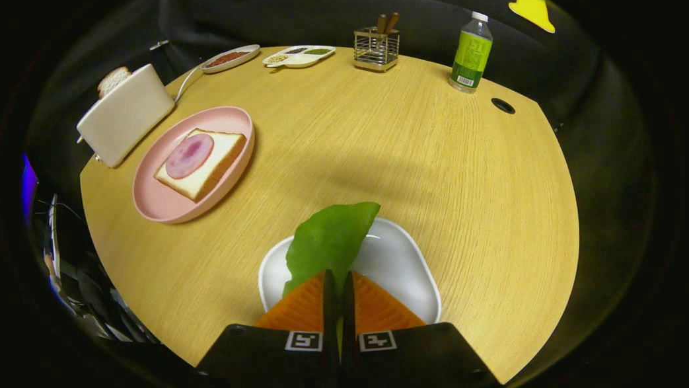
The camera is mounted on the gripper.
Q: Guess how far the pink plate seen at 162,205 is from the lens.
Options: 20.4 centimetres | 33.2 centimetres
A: 20.4 centimetres
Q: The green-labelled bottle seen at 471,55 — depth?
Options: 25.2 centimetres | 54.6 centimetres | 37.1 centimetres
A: 25.2 centimetres
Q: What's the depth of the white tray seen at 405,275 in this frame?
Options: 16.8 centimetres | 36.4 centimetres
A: 16.8 centimetres
